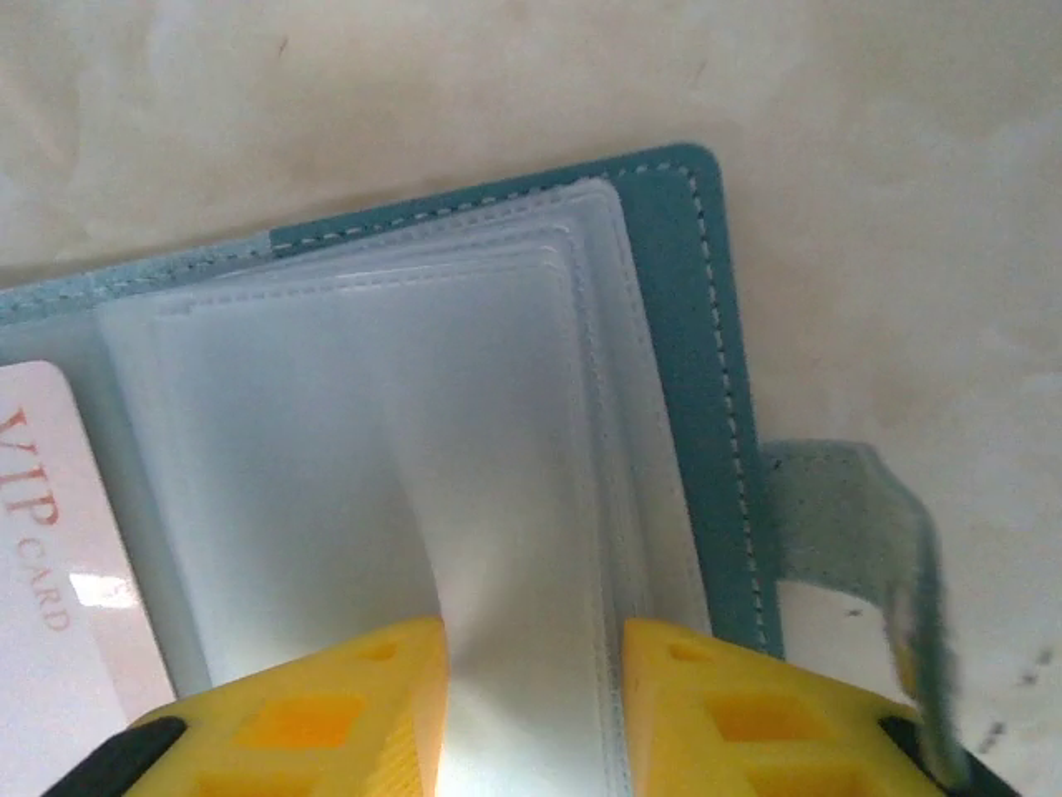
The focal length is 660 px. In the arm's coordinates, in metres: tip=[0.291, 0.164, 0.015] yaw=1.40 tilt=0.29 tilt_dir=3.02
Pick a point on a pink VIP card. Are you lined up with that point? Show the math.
Pink VIP card: at (83, 671)
Spot straight below the gripper: (535, 632)
Offset right in the picture ≈ -0.064 m
Offset up in the picture ≈ -0.002 m
Picture right, in the arm's axes = (cos(yaw), sin(yaw)) = (cos(1.40), sin(1.40)) = (0.170, 0.985)
Picture up, in the arm's axes = (-sin(yaw), cos(yaw)) = (-0.985, 0.170)
Move = offset right * picture right + offset up * picture up = -0.064 * (0.170, 0.985) + (-0.002) * (-0.985, 0.170) = (-0.009, -0.063) m
New position = tip + move = (0.291, 0.164) + (-0.009, -0.063) = (0.282, 0.101) m
Length of the move = sqrt((-0.009)^2 + (-0.063)^2) = 0.064 m
Lined up (within 0.02 m)? 0.064 >= 0.02, so no
